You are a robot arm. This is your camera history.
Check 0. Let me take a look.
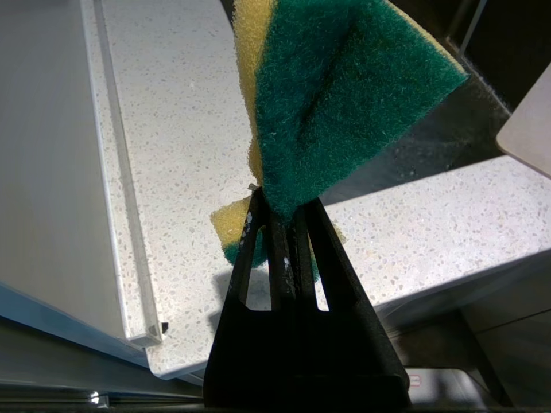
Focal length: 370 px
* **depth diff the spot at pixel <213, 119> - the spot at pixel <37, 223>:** 246 mm
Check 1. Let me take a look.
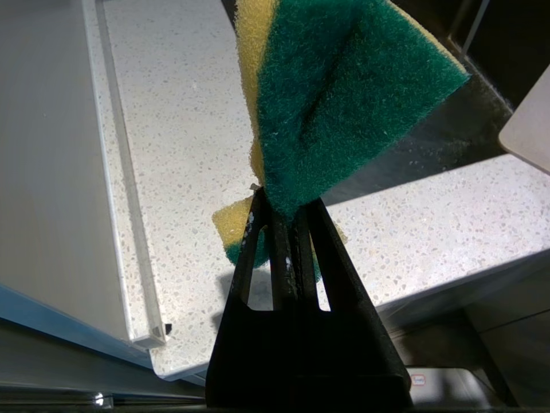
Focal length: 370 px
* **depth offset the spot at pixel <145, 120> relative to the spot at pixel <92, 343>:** 190 mm
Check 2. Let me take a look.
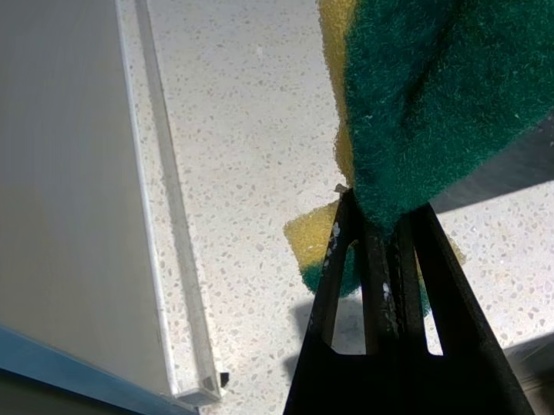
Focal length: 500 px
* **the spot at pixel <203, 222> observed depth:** 369 mm
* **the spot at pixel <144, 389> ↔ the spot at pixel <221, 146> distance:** 215 mm
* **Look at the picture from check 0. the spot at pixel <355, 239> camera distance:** 349 mm
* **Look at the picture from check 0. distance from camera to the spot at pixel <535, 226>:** 368 mm
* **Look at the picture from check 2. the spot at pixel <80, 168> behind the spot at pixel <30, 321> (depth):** 80 mm
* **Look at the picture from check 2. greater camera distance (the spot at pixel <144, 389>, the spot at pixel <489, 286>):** the spot at pixel <489, 286>
